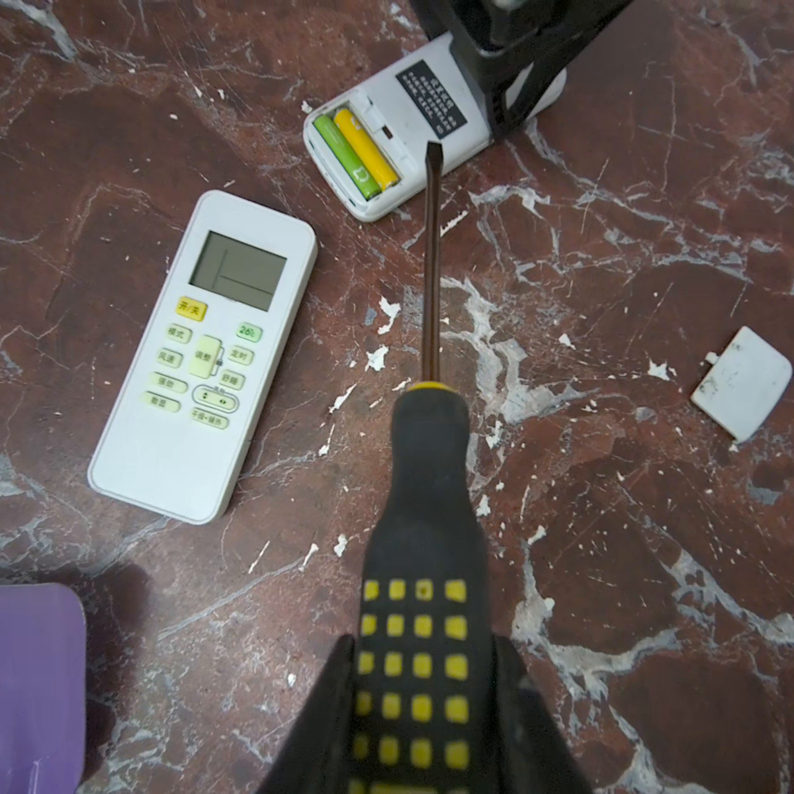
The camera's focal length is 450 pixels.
Relative to the detached cover at column 742, row 381, is the camera's pointing error a rightward one?
no

Drag the detached cover at column 742, row 381 horizontally toward the nearest side edge of the frame. Which of its sides is at the back, right or left?
left

